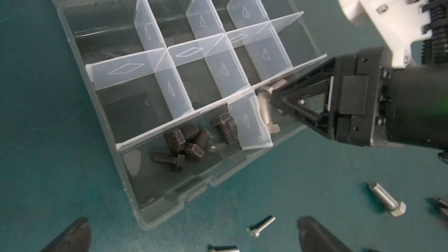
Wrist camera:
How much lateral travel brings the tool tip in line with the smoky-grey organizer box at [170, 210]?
Left 1.8 centimeters
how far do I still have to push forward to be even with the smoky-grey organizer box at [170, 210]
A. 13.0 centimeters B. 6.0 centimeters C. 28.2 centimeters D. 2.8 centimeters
B
